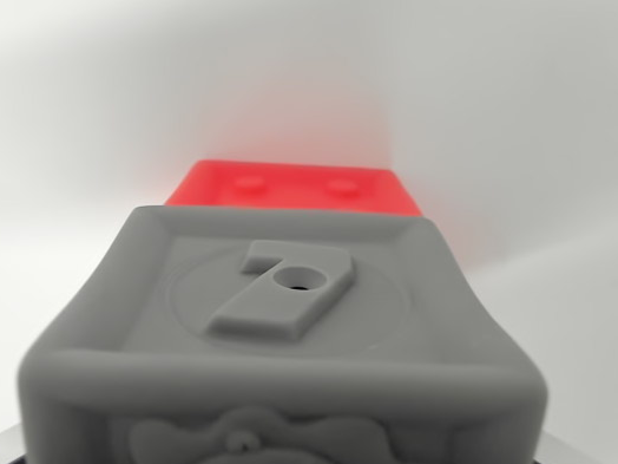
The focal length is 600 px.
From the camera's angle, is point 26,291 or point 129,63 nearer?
point 129,63

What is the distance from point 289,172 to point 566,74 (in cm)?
7.6

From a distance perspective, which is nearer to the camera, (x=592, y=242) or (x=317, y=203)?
(x=317, y=203)

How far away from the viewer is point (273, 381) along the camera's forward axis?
0.069 m

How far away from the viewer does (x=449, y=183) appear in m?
0.165

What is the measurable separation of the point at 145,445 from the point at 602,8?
0.147m

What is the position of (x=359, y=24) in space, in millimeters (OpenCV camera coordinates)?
(13, -53, 151)

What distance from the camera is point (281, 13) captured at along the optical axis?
150 mm

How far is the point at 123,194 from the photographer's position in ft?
0.541

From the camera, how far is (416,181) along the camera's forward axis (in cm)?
16.5

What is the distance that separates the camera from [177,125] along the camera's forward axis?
15.9 centimetres

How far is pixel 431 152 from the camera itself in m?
0.162

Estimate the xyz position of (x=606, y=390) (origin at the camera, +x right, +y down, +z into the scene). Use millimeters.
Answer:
(90, 48, 186)

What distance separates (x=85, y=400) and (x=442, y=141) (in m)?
0.119

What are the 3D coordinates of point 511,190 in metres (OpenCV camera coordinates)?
(0.055, -0.011, 0.166)

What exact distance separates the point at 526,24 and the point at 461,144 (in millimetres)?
33

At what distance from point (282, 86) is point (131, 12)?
0.139 ft

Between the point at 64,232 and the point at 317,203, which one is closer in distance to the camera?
the point at 317,203

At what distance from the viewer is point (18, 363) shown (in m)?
0.182

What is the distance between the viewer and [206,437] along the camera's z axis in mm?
69
